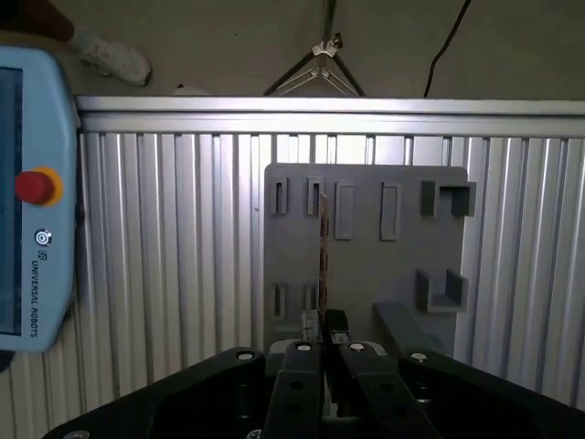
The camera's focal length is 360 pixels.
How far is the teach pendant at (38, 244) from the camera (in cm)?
34.6
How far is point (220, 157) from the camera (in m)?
0.37
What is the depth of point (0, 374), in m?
0.41
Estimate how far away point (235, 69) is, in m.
1.10
